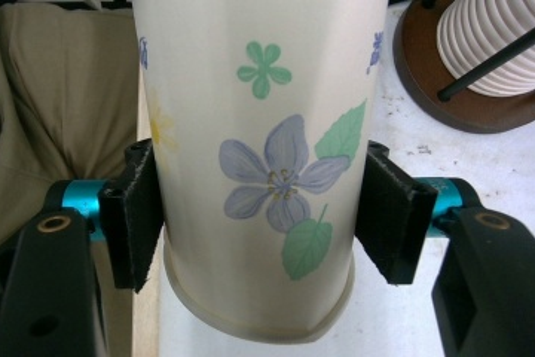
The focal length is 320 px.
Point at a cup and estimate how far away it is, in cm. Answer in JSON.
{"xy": [259, 66], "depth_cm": 6.0}
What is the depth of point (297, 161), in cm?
6.9
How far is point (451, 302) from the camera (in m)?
0.067
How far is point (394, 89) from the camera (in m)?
0.208
